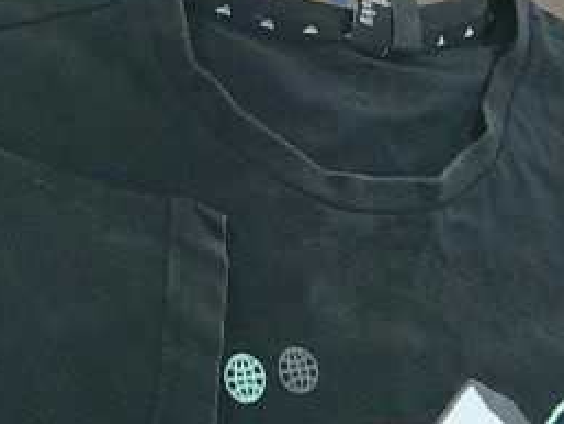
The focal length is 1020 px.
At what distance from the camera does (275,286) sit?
1.299 ft

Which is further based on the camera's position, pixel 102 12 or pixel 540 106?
pixel 540 106

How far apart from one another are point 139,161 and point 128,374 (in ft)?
0.273

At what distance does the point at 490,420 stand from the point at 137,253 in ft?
0.532

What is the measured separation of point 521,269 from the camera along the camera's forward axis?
461 mm

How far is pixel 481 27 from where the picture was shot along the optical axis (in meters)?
0.512

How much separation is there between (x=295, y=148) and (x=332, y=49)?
0.189 feet

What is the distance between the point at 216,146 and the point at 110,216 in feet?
0.185

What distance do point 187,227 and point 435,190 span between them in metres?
0.120

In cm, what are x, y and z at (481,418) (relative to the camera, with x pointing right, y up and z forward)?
(8.1, -8.4, 41.9)

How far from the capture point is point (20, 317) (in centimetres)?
34.1

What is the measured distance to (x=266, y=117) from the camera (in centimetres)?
42.7

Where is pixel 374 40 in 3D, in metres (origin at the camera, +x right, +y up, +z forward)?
(0.042, 0.078, 0.462)

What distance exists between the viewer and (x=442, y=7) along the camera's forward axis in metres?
0.498

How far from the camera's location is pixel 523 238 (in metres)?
0.469

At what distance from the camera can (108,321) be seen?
35.6 cm

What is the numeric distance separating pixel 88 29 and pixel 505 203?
205 mm

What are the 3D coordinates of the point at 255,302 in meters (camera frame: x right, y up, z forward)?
(-0.010, -0.034, 0.389)

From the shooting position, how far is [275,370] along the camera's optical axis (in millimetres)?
383
